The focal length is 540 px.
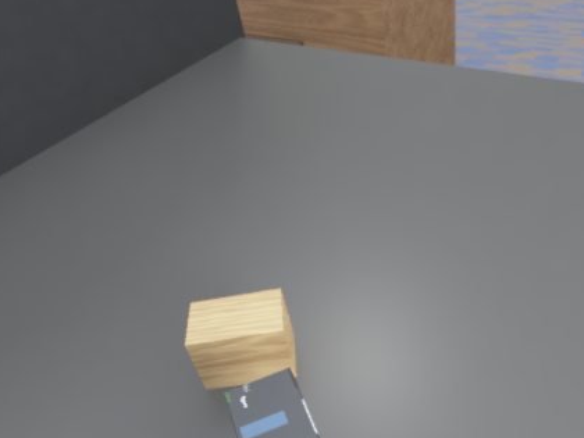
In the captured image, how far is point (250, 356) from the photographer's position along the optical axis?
1.226 ft

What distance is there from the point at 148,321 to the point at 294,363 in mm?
145

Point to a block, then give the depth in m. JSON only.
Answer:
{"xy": [241, 338], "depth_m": 0.362}

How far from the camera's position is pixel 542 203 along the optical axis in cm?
48.7

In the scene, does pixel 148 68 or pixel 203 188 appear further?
pixel 148 68

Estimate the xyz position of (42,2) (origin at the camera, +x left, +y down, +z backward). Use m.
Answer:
(0.327, -0.284, -0.703)

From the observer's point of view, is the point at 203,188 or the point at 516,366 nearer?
the point at 516,366

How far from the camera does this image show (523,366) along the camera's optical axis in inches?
14.41

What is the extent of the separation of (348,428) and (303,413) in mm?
107

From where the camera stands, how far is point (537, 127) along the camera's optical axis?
22.87 inches

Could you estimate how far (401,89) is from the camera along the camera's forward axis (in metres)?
0.703

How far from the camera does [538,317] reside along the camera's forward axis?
1.293ft

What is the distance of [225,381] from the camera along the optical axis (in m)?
0.390

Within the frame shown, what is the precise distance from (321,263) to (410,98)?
11.90 inches

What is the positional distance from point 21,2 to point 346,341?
601mm

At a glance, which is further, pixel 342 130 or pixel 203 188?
pixel 342 130

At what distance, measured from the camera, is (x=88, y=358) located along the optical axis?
44.0cm

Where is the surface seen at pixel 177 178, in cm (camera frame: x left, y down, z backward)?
(13.5, -4.7, -63.6)
